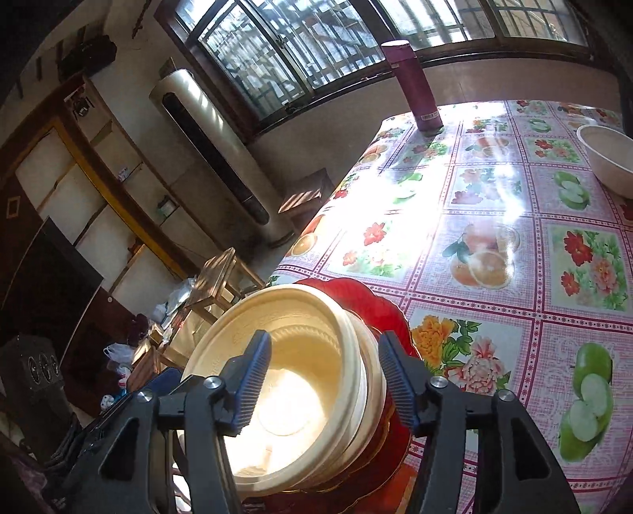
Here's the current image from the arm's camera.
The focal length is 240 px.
(1) I'd like the distance from the camera to the table at pixel x=495, y=206. I need it in inches. Round it. Answer in JSON.
Solution: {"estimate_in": 9}
(2) what depth is the point at x=279, y=416 at
I need it in inches. Round it. Answer in JSON.
Solution: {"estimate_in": 6}
(3) What's the spatial distance between the point at x=211, y=302 and the table at pixel x=495, y=206? I need it in inches. Round it. Answer in JSON.
Solution: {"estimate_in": 45}
(4) Is the point at x=495, y=301 or the point at x=211, y=302 the nearer one? Answer in JSON.
Solution: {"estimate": "point at x=495, y=301"}
(5) Checking: how far is the point at x=253, y=138 from my camera right now? I need it in inches. Round it. Answer in JSON.
Solution: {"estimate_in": 66}
